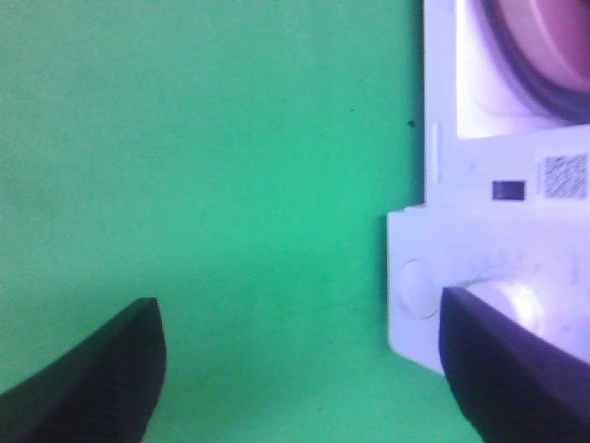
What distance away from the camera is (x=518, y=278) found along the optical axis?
0.220 meters

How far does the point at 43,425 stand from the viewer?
7.6 centimetres

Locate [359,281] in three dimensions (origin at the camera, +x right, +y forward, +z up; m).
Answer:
(0.045, 0.325, -0.054)

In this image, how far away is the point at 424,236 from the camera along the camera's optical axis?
0.886ft

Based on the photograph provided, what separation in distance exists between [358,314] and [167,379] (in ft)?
0.445

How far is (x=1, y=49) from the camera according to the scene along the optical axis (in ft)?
0.691

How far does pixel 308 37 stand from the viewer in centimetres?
28.7

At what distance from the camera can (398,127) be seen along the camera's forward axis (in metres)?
0.329

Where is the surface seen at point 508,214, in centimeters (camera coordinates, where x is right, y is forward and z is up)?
(10.5, 22.8, -0.5)

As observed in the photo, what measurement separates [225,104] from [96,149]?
0.074m

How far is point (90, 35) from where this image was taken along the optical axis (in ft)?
0.748

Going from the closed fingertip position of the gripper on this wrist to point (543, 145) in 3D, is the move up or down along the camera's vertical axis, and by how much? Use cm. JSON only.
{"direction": "up", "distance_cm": 5.8}

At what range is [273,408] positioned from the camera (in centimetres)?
29.9

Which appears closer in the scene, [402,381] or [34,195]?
[34,195]

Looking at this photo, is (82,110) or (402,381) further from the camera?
(402,381)

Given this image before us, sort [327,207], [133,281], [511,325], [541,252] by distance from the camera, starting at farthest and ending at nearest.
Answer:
[327,207], [133,281], [541,252], [511,325]

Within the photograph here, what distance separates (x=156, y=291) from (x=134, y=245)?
29mm

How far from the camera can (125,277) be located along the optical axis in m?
0.245

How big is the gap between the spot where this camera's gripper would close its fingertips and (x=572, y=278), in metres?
0.142

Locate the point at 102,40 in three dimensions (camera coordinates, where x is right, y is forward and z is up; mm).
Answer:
(-95, 231, 81)

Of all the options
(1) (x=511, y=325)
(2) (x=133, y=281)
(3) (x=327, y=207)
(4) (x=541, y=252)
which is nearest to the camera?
(1) (x=511, y=325)

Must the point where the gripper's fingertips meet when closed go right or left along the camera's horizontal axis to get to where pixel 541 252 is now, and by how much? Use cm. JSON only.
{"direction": "right", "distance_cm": 11.1}

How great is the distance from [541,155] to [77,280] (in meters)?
0.230

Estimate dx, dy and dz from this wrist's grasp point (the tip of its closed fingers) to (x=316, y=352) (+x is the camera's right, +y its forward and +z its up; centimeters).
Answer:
(1.4, 19.2, -6.8)

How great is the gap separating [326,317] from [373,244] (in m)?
0.061

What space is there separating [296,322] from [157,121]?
153 millimetres

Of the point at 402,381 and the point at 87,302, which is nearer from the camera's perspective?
the point at 87,302
